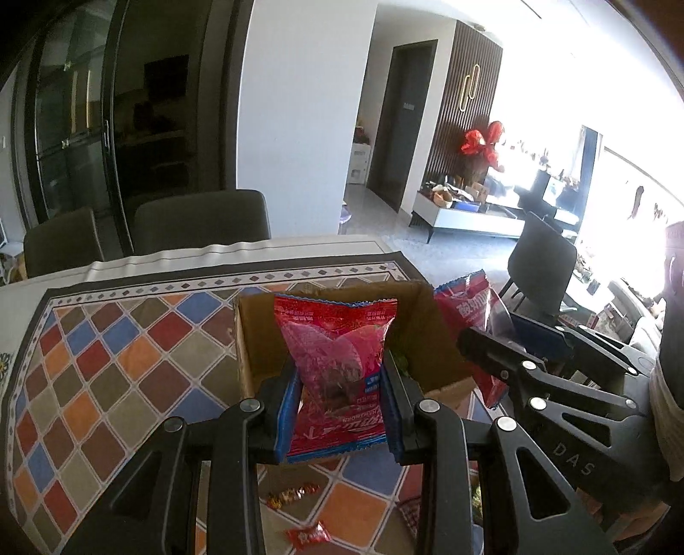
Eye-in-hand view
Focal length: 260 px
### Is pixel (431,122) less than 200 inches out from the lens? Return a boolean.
true

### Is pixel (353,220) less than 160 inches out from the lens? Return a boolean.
true

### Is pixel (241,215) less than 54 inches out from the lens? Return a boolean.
true

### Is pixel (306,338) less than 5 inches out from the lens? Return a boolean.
true

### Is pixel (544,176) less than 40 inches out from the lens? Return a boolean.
false

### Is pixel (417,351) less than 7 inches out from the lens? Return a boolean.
false

